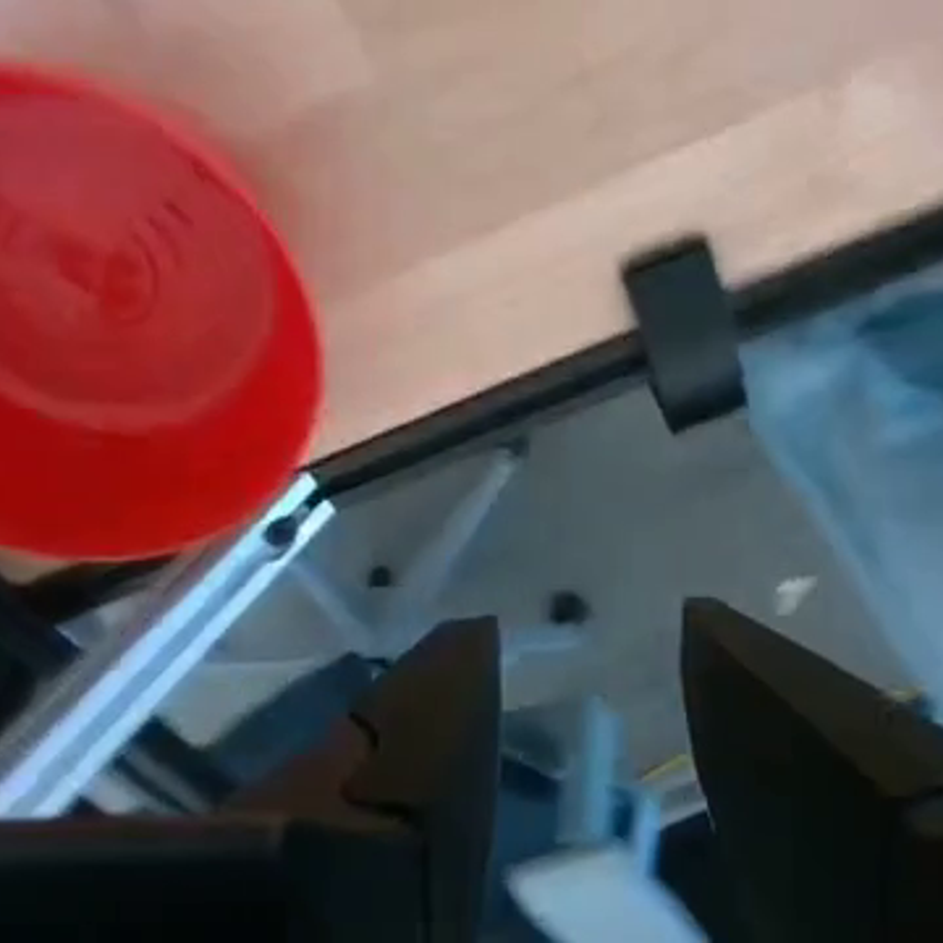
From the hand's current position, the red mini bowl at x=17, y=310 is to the left.
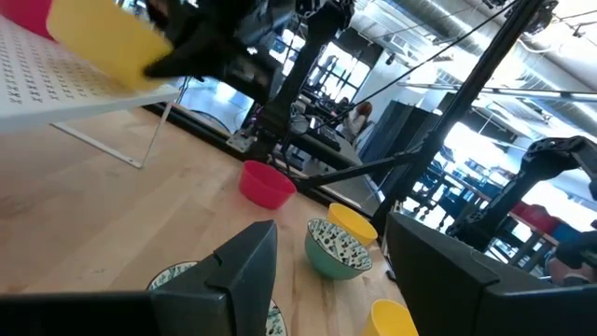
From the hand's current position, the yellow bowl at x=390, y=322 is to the right.
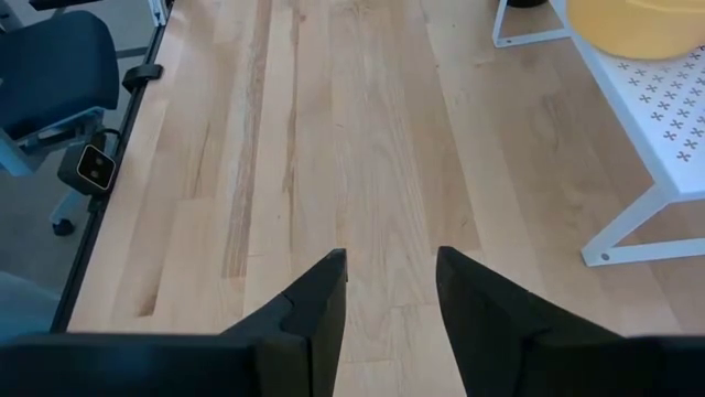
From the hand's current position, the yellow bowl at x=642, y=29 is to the right.
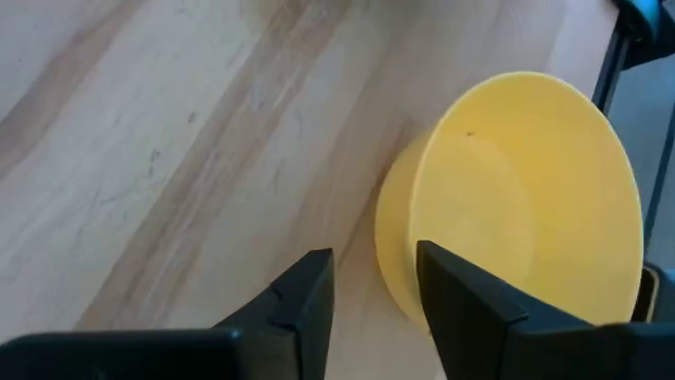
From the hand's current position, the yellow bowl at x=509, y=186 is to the right.
